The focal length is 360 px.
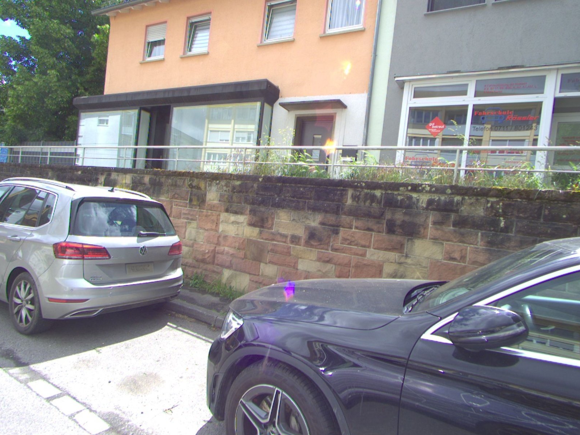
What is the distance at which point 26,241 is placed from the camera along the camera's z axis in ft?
12.3

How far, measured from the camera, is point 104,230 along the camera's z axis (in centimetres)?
378

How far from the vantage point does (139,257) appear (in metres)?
4.02

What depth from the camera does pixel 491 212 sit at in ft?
12.3

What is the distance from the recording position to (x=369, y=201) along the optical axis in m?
4.43

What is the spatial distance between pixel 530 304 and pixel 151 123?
12465 millimetres

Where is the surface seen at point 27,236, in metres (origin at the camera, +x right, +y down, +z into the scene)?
(-2.73, 0.19, 3.75)

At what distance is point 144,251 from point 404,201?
9.96 ft

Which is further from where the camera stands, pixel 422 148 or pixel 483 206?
pixel 422 148

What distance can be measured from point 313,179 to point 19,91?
14.8 m

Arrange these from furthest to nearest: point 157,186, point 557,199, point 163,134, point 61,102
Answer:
point 61,102, point 163,134, point 157,186, point 557,199

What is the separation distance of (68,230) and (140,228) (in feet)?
2.32

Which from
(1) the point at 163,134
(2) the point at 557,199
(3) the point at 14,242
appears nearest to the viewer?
(2) the point at 557,199

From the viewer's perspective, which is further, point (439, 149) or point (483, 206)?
point (439, 149)

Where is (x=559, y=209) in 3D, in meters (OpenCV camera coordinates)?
(2.60, -0.08, 3.42)

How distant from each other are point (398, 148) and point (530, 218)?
1.62m

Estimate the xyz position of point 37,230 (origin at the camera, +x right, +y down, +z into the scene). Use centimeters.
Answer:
(-264, 14, 377)

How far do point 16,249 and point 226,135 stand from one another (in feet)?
25.2

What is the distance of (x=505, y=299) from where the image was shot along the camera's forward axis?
2.68 metres

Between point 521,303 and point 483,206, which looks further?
point 483,206

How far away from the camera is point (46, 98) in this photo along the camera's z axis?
1457cm

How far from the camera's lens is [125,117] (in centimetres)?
1240

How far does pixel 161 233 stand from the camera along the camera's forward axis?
4.42 metres
